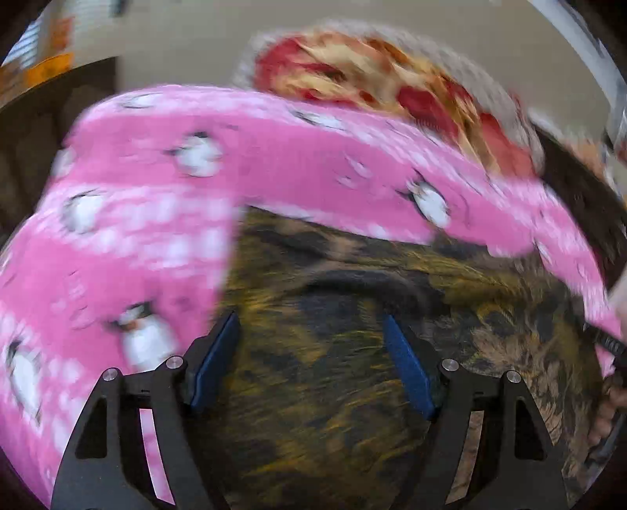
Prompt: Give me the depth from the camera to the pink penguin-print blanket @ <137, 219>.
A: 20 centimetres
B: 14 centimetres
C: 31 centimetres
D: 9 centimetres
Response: B

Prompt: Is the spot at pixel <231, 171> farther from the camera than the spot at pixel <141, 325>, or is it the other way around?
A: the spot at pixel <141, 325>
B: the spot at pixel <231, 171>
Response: B

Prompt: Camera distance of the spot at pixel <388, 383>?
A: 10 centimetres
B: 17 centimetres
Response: A

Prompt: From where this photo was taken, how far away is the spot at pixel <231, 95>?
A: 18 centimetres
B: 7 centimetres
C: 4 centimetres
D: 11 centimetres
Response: A

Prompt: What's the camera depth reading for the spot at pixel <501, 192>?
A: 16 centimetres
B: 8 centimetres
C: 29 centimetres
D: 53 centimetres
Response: C

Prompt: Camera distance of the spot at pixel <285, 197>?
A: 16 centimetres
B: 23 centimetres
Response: A

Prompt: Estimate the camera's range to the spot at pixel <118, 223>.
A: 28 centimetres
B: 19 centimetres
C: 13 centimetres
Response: C

